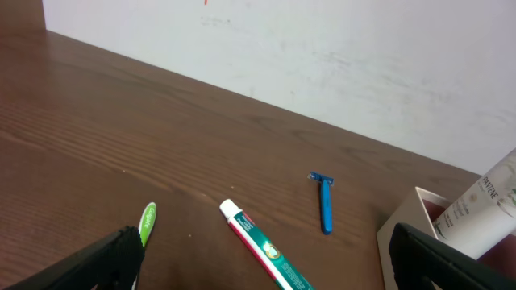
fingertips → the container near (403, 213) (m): 0.27
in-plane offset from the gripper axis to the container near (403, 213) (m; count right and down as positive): 0.17, 0.13
